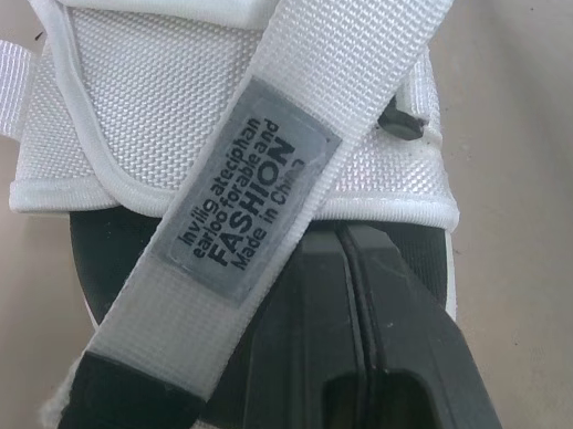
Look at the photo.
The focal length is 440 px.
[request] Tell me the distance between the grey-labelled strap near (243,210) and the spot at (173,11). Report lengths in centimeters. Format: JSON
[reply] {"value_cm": 5.5}
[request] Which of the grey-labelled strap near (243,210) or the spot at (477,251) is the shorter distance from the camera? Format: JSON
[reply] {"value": "grey-labelled strap near (243,210)"}
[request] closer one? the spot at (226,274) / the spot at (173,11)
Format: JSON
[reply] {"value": "spot at (226,274)"}
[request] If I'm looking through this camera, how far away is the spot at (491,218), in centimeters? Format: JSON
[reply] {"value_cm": 13.1}
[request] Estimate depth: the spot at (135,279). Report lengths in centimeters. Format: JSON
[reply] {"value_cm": 6.9}
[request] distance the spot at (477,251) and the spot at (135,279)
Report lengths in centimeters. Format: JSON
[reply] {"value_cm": 9.8}
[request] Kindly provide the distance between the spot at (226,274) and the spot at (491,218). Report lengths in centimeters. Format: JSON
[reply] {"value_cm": 9.6}
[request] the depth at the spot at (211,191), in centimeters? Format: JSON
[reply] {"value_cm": 6.8}
